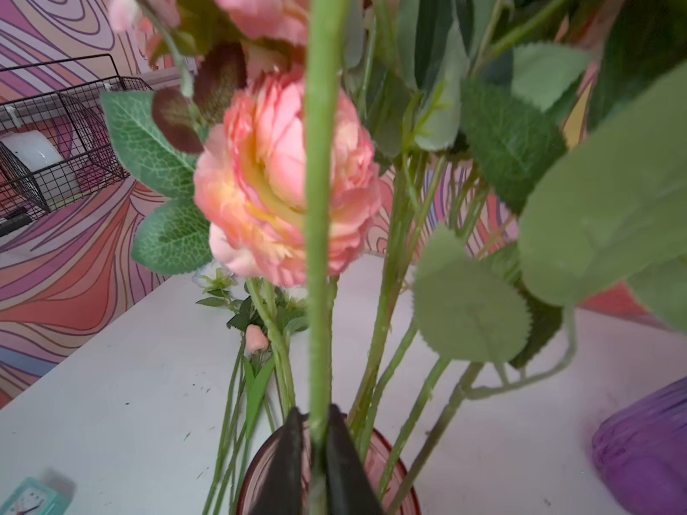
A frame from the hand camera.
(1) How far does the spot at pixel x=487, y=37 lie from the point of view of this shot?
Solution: Roughly 10.7 cm from the viewpoint.
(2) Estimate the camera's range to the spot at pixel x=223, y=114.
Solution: Close to 8.8 cm.
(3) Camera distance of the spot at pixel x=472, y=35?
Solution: Its depth is about 10.9 cm.
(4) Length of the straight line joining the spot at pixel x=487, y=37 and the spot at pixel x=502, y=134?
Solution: Straight line: 4.1 cm.
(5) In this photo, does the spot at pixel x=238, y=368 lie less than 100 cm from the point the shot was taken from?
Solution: Yes.
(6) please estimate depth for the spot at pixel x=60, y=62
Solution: Somewhere near 42.8 cm.
